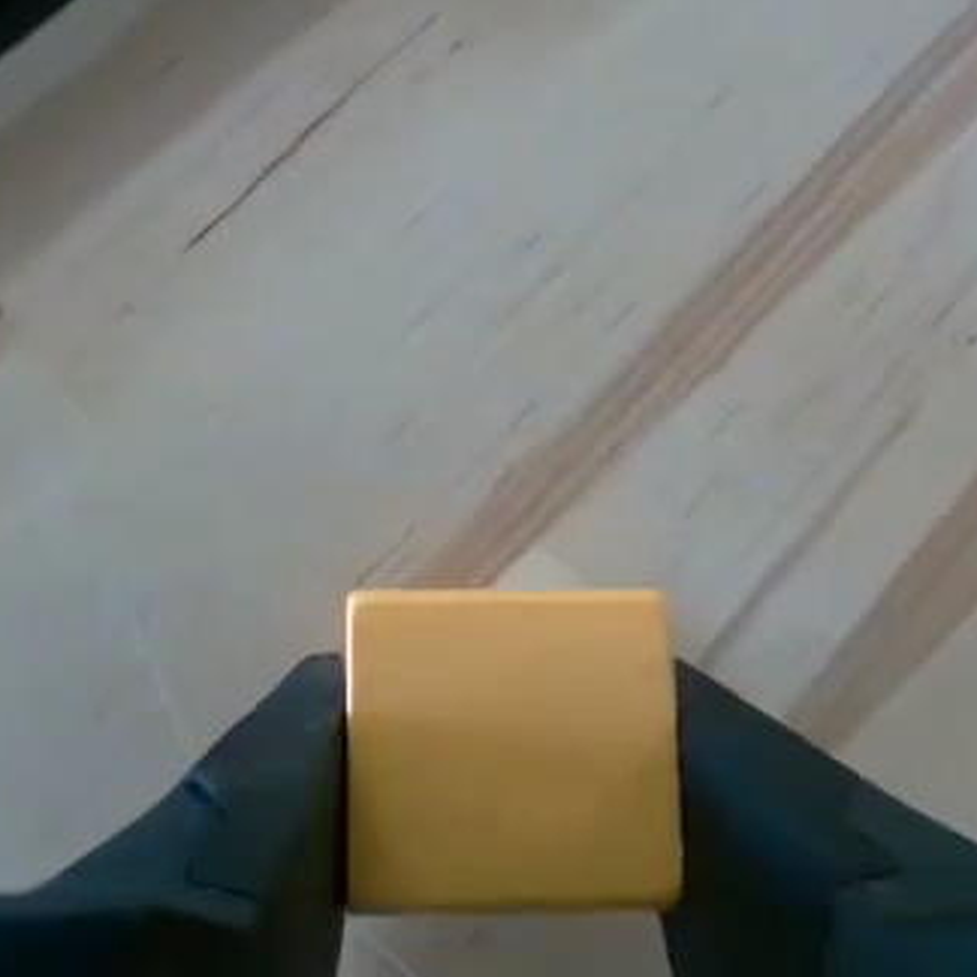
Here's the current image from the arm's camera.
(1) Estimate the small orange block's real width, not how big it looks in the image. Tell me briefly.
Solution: About 2.9 cm, judging by the image.
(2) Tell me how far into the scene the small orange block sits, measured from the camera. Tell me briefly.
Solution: The camera is 8.8 cm from the small orange block.
